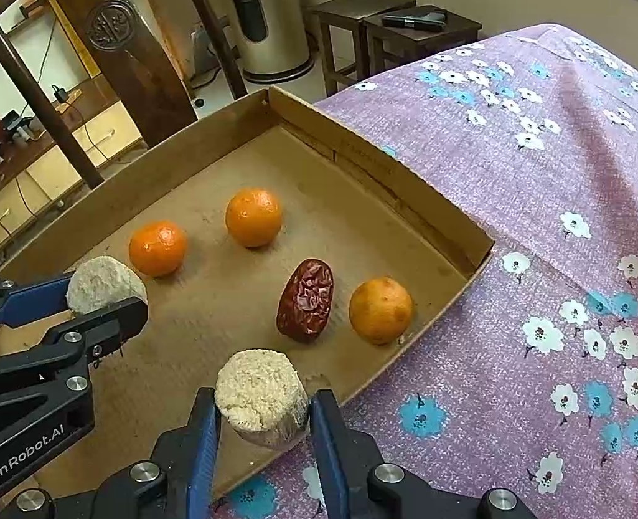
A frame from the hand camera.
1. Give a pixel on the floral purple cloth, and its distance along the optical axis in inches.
[578, 180], 10.3 in
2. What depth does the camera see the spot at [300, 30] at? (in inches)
65.8
